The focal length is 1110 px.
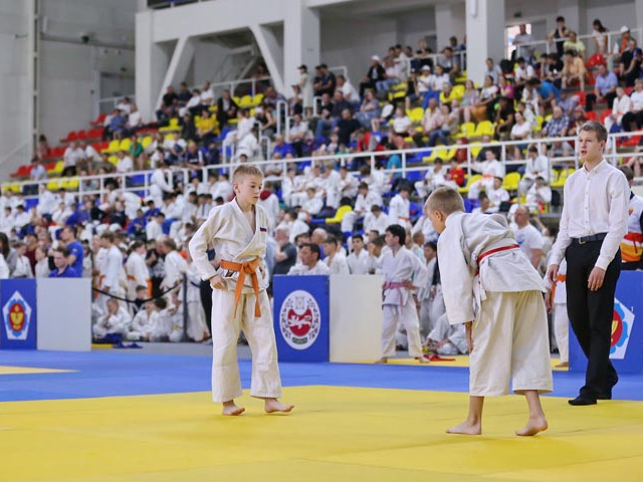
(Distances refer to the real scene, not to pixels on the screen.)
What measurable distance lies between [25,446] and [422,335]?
391 inches

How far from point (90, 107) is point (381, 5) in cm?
1048

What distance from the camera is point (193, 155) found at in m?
25.8

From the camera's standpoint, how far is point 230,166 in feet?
76.0

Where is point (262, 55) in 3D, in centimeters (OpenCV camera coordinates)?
(-163, -513, 3077)

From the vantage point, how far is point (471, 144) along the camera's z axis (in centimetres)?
1991

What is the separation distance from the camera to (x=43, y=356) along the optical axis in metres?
14.0

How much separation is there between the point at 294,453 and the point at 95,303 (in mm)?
12592

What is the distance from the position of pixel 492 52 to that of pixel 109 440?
19.6 m

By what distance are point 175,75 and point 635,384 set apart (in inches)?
892

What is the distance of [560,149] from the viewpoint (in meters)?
19.1

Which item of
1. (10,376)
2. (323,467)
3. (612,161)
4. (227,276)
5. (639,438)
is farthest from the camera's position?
(612,161)

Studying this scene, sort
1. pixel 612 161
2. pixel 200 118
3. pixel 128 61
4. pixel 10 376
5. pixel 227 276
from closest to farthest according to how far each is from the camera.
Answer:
pixel 227 276, pixel 10 376, pixel 612 161, pixel 200 118, pixel 128 61

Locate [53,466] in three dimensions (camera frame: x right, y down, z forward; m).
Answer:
(-1.16, 0.97, 4.79)

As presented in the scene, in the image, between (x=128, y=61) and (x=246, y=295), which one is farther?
(x=128, y=61)

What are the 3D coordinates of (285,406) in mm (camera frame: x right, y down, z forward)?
(-230, 1064, 7162)

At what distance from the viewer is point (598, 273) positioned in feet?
24.1

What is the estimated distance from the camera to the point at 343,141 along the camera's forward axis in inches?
929

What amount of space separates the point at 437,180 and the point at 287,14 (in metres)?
10.6

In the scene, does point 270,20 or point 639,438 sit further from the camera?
point 270,20

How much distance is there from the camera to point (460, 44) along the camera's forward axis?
26412 mm

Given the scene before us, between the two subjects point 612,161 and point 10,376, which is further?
point 612,161

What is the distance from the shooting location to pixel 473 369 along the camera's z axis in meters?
5.83
